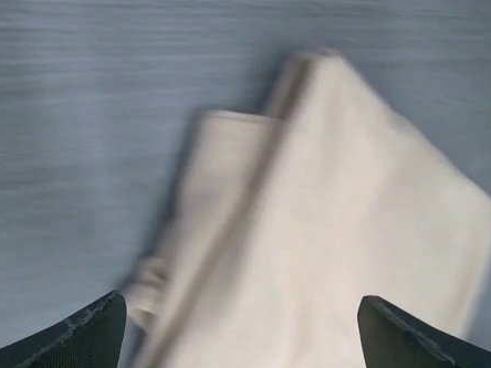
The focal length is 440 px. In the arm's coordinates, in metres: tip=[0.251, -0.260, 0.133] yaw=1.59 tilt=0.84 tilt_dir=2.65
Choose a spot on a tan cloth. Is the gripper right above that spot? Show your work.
Tan cloth: pixel (319, 203)
Where the gripper would land: (150, 252)
Gap right in the image: about 0.091 m
Gap up in the image: about 0.027 m
Image right, in the arm's axes = (cos(yaw), sin(yaw)) = (cos(1.59), sin(1.59)) = (-0.019, 1.000)
Image up, in the arm's axes = (-sin(yaw), cos(yaw)) = (-1.000, -0.019)
Move = gap right * image right + gap up * image up = 0.091 * (-0.019, 1.000) + 0.027 * (-1.000, -0.019) = (-0.029, 0.090) m
Goal = tip + move = (0.251, -0.260) + (-0.029, 0.090) = (0.222, -0.170) m
Distance to move = sqrt((-0.029)^2 + 0.090^2) = 0.095 m
Lined up (within 0.02 m)? 0.095 >= 0.02, so no
